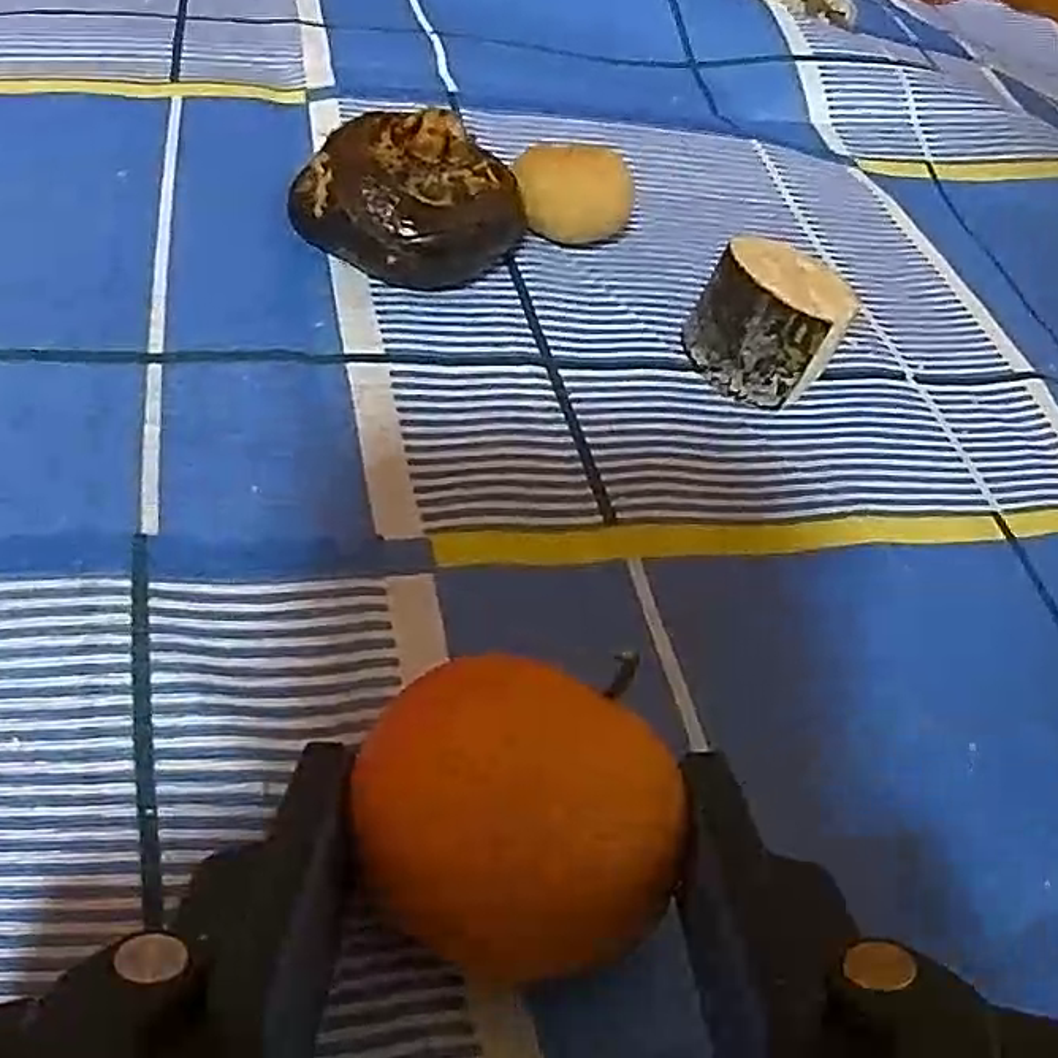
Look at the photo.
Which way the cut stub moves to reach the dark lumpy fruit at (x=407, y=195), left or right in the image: left.
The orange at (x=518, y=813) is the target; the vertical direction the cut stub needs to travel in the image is down.
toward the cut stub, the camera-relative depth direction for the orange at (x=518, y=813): farther
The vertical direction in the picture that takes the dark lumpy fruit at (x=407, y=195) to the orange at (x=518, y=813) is down.
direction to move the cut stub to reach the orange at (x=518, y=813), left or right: left
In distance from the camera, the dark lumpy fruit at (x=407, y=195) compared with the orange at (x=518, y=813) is farther.
